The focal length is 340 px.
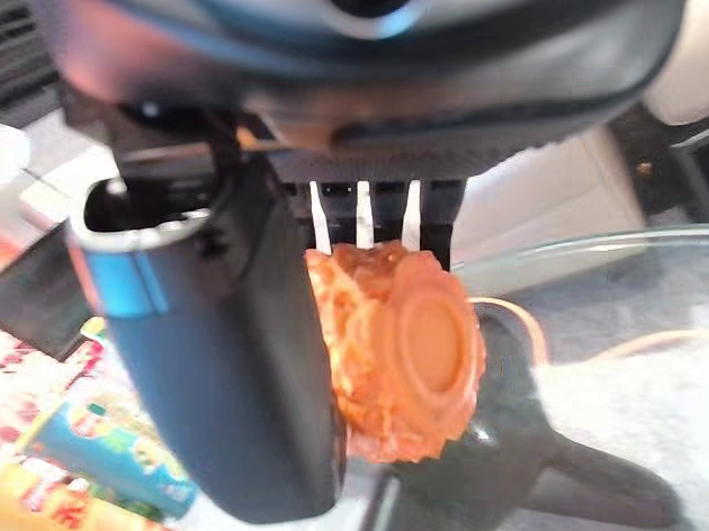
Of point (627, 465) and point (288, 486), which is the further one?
point (627, 465)

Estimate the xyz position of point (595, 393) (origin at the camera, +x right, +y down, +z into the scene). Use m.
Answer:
(0.138, 0.073, 0.191)

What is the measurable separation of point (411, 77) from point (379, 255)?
78 millimetres

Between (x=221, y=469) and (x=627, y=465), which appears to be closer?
(x=221, y=469)

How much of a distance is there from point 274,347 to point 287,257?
0.054 feet

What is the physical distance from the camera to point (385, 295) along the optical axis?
0.369 ft

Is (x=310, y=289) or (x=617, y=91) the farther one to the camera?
(x=310, y=289)

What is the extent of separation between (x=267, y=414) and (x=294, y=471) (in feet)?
0.059

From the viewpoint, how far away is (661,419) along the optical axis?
150mm

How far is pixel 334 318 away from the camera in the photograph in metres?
0.111

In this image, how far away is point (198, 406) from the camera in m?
0.059

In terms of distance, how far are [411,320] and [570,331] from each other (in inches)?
6.25

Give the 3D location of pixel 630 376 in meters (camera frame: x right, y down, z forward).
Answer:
(0.144, 0.058, 0.174)

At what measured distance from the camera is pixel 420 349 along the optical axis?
113 millimetres

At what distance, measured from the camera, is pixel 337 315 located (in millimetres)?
111

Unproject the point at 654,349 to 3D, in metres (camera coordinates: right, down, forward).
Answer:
(0.155, 0.043, 0.172)

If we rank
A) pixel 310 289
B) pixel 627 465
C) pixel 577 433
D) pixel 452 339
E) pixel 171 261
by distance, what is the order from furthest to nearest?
pixel 577 433
pixel 627 465
pixel 452 339
pixel 310 289
pixel 171 261

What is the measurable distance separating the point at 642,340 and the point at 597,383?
0.109 ft

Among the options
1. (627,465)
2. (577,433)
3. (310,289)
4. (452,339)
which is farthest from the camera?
(577,433)

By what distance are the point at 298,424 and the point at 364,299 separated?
50mm

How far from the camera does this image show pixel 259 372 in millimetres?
60

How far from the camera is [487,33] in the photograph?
0.042m

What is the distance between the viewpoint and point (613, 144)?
1.502ft
